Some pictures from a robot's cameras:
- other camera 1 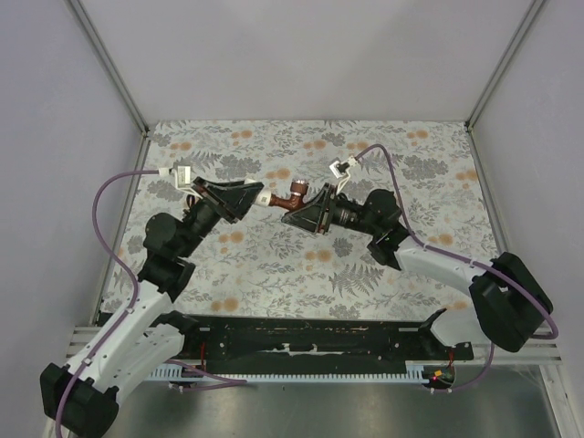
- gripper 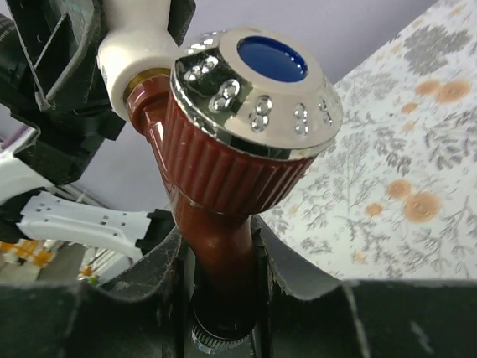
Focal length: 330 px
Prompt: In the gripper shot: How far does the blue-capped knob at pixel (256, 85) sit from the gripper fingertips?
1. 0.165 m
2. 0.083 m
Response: 2

